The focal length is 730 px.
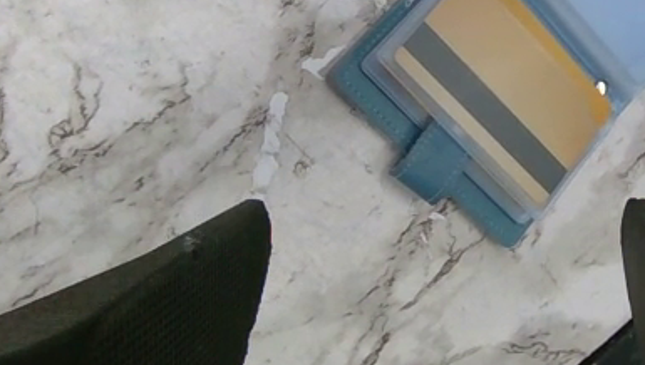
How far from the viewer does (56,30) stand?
0.253 m

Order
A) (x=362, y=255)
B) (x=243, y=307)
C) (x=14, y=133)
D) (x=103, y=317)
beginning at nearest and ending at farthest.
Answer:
(x=103, y=317) < (x=243, y=307) < (x=14, y=133) < (x=362, y=255)

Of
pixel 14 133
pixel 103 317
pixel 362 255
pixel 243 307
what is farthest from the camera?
pixel 362 255

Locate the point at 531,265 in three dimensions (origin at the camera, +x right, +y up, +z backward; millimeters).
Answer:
(89, -36, -303)

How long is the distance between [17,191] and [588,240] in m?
0.218

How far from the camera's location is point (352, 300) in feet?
0.949

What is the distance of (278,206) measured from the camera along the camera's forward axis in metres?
0.277

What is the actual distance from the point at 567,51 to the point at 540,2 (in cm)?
2.3

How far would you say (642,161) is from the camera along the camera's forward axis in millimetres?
306

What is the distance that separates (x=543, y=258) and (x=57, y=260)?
0.602ft

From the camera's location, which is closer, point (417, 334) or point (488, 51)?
point (488, 51)

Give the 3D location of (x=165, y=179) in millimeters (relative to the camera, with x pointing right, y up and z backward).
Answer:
(-52, 1, -268)

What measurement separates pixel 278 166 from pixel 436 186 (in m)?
0.058

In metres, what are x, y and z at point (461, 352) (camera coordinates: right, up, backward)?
(0.058, -0.071, -0.303)

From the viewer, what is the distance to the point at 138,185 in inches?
10.47

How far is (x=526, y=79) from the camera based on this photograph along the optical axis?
0.271m

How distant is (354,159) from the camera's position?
28.0cm

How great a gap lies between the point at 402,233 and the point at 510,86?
0.235 feet

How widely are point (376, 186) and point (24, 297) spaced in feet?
0.401

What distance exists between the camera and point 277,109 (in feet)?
0.889

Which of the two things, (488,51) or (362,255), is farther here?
(362,255)

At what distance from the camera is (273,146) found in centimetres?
27.3
